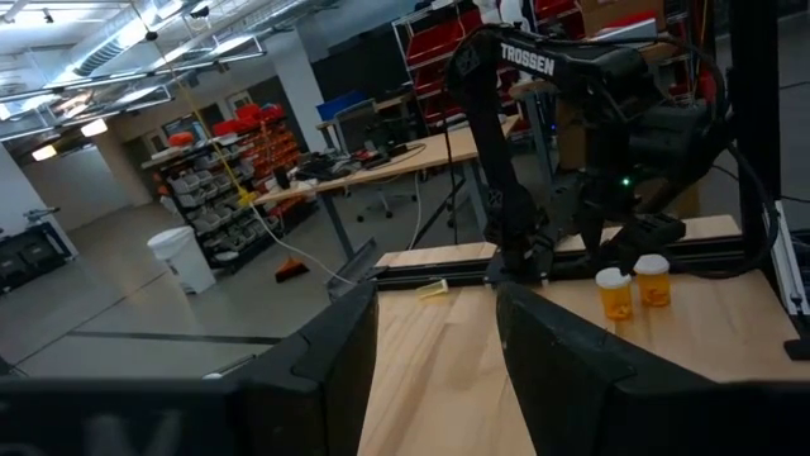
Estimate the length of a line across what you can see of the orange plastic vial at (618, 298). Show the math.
Physical size: about 7.7 cm
Edge pixels: (610, 267), (624, 318)
Size in pixels = sqrt((624 - 610)^2 + (318 - 267)^2) = 53 px
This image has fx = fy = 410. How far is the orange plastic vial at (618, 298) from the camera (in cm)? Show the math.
Depth = focal length * physical size / size in pixels = 410 * 7.7 / 53 = 59.6 cm
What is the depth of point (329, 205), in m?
3.210
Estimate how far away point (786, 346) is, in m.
0.475
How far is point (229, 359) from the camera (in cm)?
254.5
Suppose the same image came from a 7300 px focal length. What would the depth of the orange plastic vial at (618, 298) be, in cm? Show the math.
Depth = focal length * physical size / size in pixels = 7300 * 7.7 / 53 = 1060.6 cm
